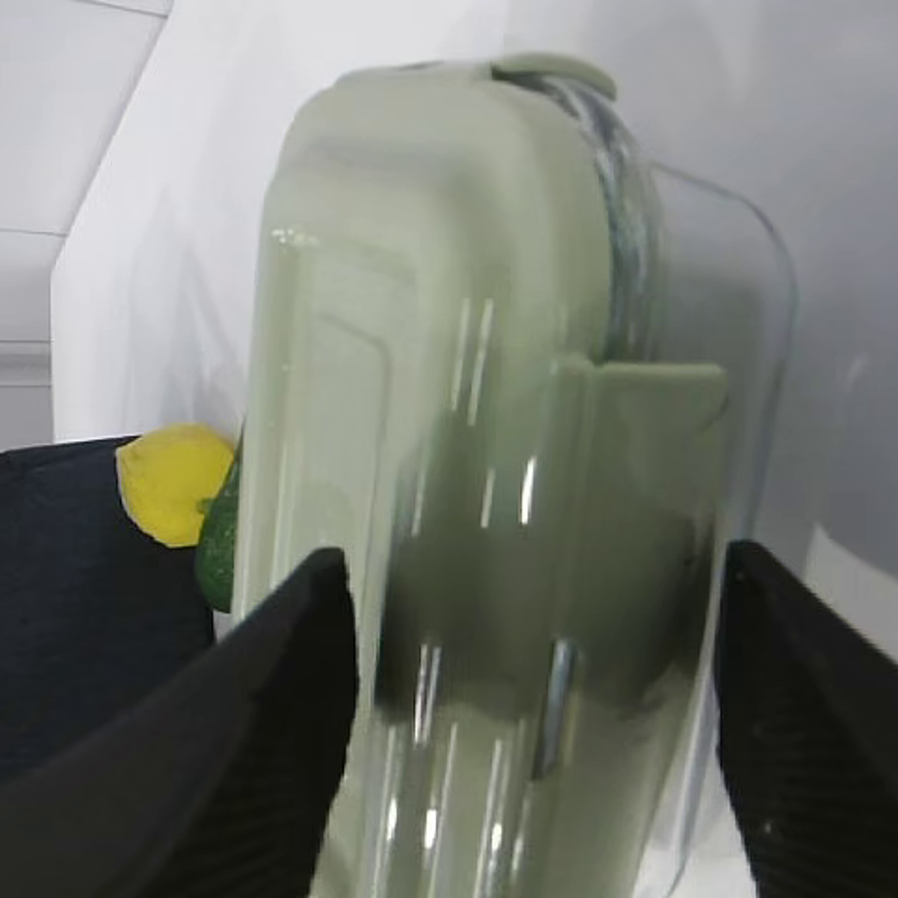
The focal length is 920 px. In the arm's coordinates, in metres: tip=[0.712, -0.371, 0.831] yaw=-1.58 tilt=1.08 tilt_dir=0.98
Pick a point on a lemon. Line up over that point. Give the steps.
Lemon: at (174, 483)
Where the gripper would land: (528, 607)
Error right in the image ~ -0.290 m
Error up in the image ~ 0.019 m
Image right, in the arm's axes = (cos(yaw), sin(yaw)) = (cos(-1.58), sin(-1.58)) = (-0.009, -1.000)
Image up, in the arm's axes = (-sin(yaw), cos(yaw)) = (1.000, -0.009)
Move = error right * image right + error up * image up = -0.290 * (-0.009, -1.000) + 0.019 * (1.000, -0.009) = (0.022, 0.290) m
Target = tip + move = (0.712, -0.371) + (0.022, 0.290) = (0.734, -0.081) m
Distance to move = sqrt(0.022**2 + 0.290**2) = 0.291 m
Lined up before moving (within 0.02 m)? 0.291 >= 0.02, so no
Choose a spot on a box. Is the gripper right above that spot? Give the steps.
Box: at (477, 339)
Where the gripper would land: (528, 607)
Error right in the image ~ 0.015 m (measured parallel to the ground, though from here the point appears left of the landing spot)
Error up in the image ~ 0.032 m
Image right, in the arm's axes = (cos(yaw), sin(yaw)) = (cos(-1.58), sin(-1.58)) = (-0.009, -1.000)
Image up, in the arm's axes = (-sin(yaw), cos(yaw)) = (1.000, -0.009)
Move = error right * image right + error up * image up = 0.015 * (-0.009, -1.000) + 0.032 * (1.000, -0.009) = (0.032, -0.015) m
Target = tip + move = (0.712, -0.371) + (0.032, -0.015) = (0.744, -0.386) m
Distance to move = sqrt(0.032**2 + (-0.015)**2) = 0.035 m
Lined up (within 0.02 m)? 0.035 >= 0.02, so no
